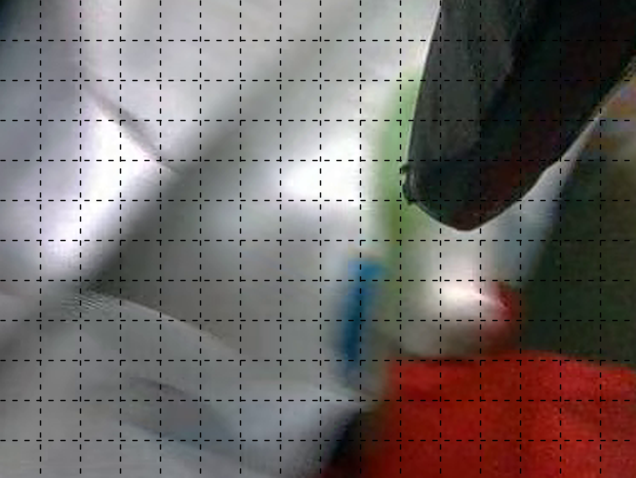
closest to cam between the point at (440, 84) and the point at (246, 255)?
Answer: The point at (440, 84).
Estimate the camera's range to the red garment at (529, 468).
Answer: About 15.9 cm.
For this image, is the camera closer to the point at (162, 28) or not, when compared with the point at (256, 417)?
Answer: yes
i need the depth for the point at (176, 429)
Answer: Somewhere near 14.4 cm.
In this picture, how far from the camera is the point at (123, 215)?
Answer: That's 18.2 cm.
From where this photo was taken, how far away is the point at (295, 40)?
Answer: Somewhere near 20.2 cm.
